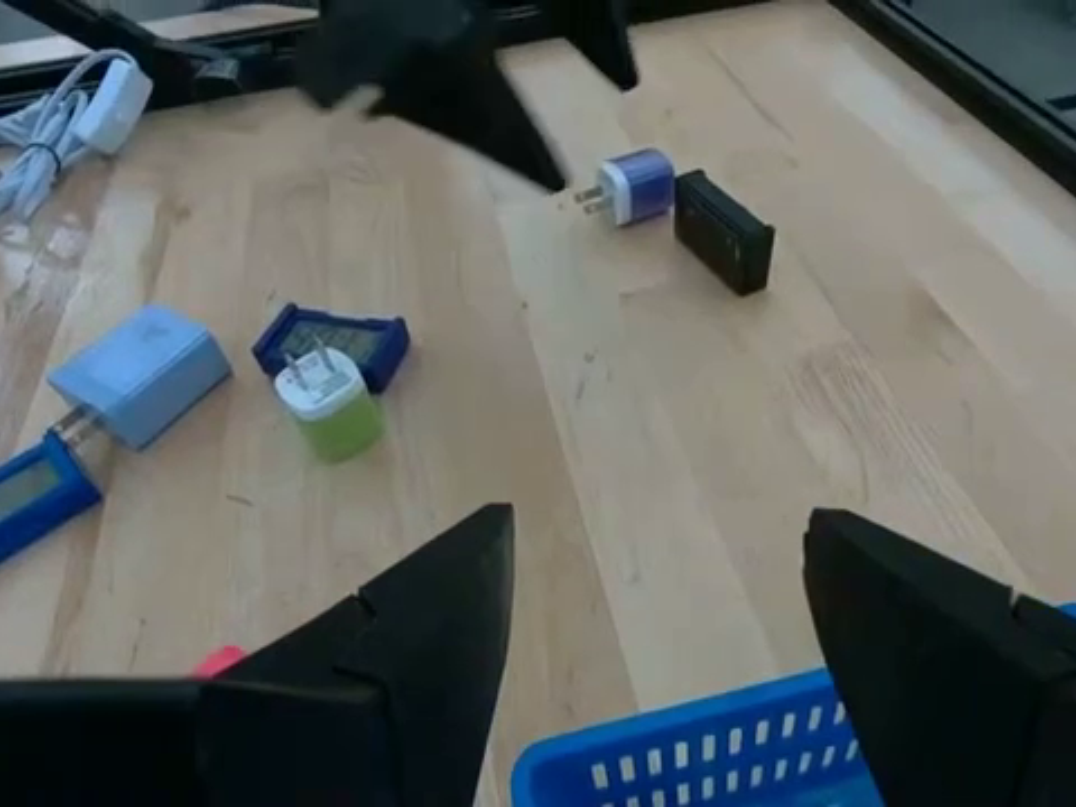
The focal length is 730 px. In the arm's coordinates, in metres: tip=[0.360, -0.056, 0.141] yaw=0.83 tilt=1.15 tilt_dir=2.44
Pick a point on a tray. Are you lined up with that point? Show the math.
Tray: at (696, 752)
Spot straight below the gripper: (662, 737)
Gap right in the picture ≈ 0.008 m
Gap up in the picture ≈ 0.002 m
Picture right, in the arm's axes = (cos(yaw), sin(yaw)) = (cos(0.83), sin(0.83)) = (0.675, 0.738)
Picture up, in the arm's axes = (-sin(yaw), cos(yaw)) = (-0.738, 0.675)
Move = gap right × picture right + gap up × picture up = 0.008 × (0.675, 0.738) + 0.002 × (-0.738, 0.675) = (0.004, 0.007) m
New position = tip + move = (0.360, -0.056) + (0.004, 0.007) = (0.364, -0.049) m
Length of the move = √(0.004² + 0.007²) = 0.008 m
Lined up (within 0.02 m)? 0.008 < 0.02, so yes
